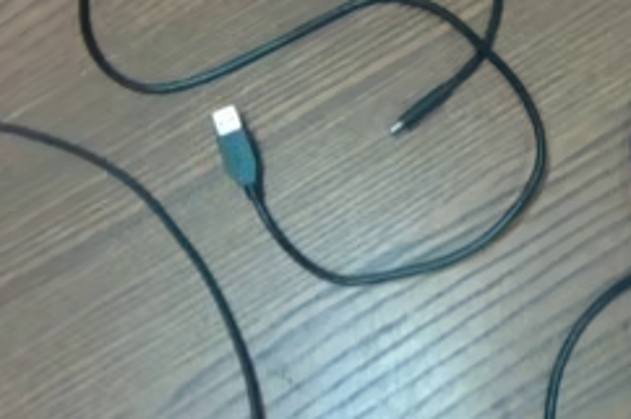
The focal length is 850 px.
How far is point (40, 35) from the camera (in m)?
0.459
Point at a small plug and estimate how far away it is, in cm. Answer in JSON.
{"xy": [241, 160], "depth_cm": 42.4}
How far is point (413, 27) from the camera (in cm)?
44.3
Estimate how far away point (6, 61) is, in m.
0.458
